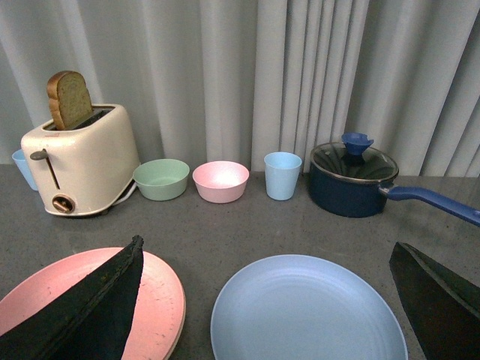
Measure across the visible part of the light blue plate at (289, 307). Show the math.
Physical size ~ 21.9 cm
Edge pixels: (214, 307), (388, 307)
Size in pixels = 388 - 214 = 174 px
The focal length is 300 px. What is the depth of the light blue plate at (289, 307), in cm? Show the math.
Depth = focal length * physical size / size in pixels = 300 * 21.9 / 174 = 37.8 cm
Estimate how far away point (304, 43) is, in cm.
57.4
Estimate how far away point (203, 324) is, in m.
0.379
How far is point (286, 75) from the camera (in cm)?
60.9
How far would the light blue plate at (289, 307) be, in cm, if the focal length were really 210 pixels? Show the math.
Depth = focal length * physical size / size in pixels = 210 * 21.9 / 174 = 26.4 cm
